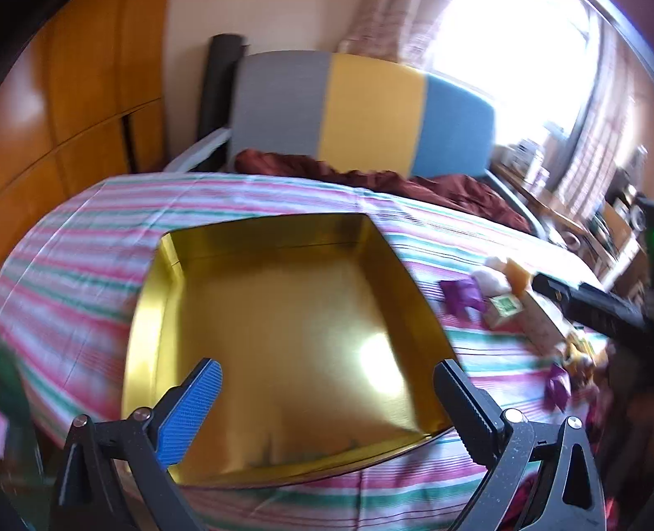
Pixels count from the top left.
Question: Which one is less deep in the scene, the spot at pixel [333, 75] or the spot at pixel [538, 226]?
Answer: The spot at pixel [538, 226]

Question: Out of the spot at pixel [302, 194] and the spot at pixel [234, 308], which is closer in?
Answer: The spot at pixel [234, 308]

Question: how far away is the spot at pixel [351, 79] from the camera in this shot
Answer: Approximately 790 millimetres

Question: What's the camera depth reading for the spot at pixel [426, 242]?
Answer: Approximately 410 millimetres

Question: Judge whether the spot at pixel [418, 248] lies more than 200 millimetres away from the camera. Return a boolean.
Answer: True

